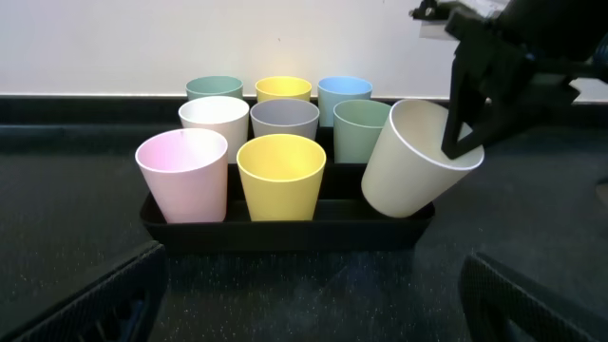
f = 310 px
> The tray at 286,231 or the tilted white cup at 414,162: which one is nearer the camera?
The nearer one is the tilted white cup.
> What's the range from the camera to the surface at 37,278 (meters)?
About 0.254 metres.
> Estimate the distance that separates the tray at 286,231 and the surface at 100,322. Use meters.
They're about 0.202 metres apart.
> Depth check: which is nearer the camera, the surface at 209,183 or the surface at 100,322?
The surface at 100,322 is closer.
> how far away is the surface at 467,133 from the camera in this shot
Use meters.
The camera is 0.225 metres from the surface at 467,133.
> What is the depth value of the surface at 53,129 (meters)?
Approximately 0.470 metres.
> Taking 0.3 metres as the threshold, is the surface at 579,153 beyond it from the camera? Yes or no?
yes
